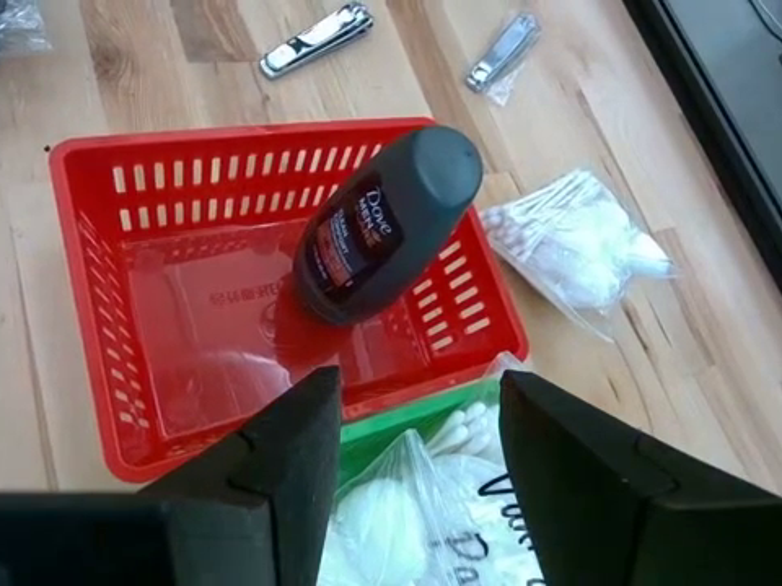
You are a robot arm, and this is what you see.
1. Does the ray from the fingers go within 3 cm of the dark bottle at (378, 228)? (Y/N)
Y
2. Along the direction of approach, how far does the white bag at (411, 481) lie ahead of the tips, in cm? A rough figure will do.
4
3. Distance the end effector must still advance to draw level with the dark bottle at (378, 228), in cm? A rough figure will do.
7
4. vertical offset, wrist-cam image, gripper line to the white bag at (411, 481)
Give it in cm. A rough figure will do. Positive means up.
-6
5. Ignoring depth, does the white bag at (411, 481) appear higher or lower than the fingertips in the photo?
lower
